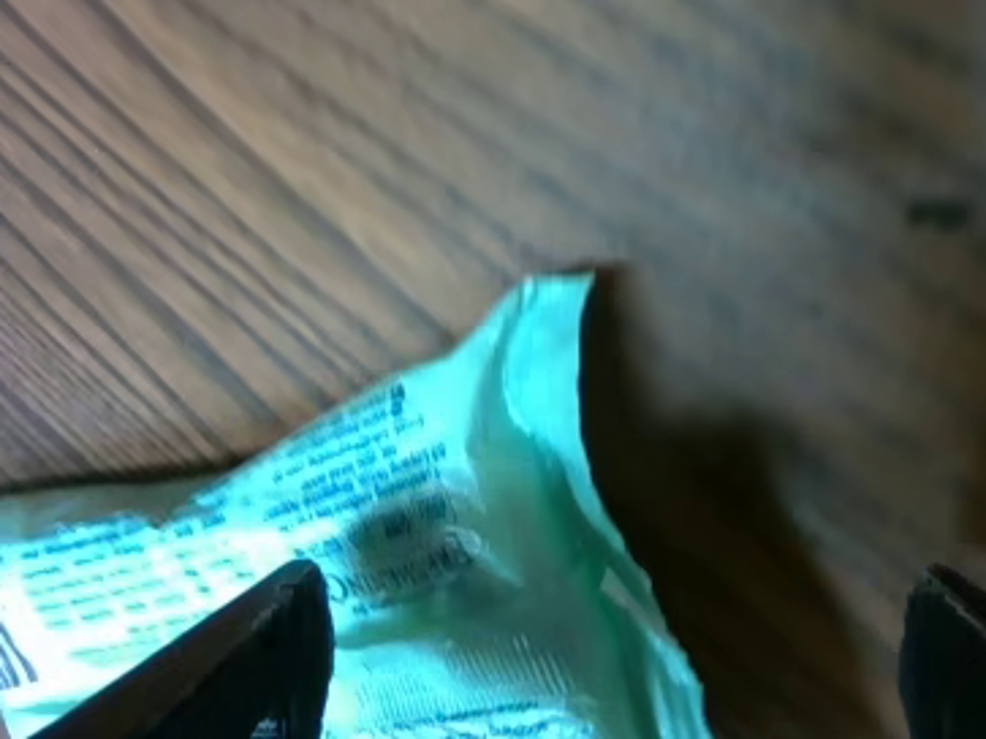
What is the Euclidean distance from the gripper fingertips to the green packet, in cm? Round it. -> 3
